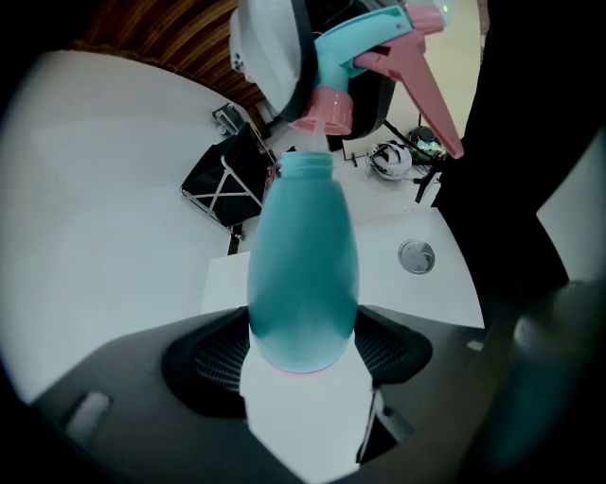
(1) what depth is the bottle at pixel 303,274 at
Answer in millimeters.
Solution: The camera sees the bottle at pixel 303,274 at a depth of 60 mm.
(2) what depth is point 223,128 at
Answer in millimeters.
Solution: The camera sees point 223,128 at a depth of 1386 mm.
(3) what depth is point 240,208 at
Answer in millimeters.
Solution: The camera sees point 240,208 at a depth of 1157 mm.
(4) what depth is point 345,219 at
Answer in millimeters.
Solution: The camera sees point 345,219 at a depth of 64 mm.
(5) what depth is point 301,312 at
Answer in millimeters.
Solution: The camera sees point 301,312 at a depth of 61 mm.
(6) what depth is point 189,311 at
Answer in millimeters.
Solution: The camera sees point 189,311 at a depth of 789 mm.
